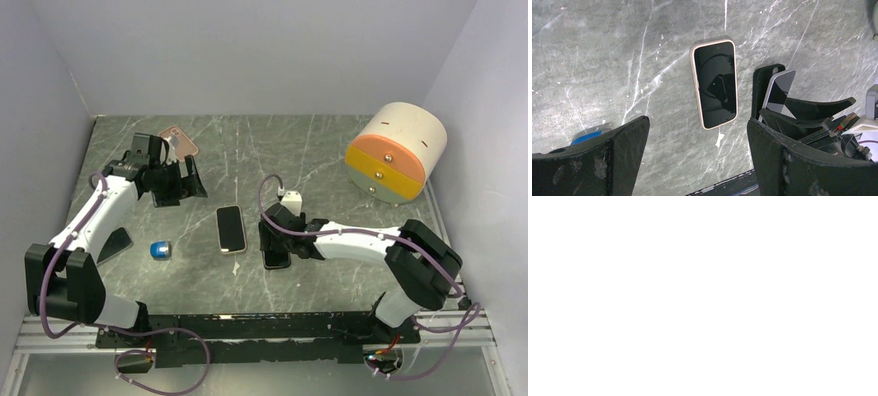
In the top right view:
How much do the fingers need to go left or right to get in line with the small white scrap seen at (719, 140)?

Approximately 1.4in right.

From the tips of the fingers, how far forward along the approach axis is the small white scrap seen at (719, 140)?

3.3in in the pointing direction.

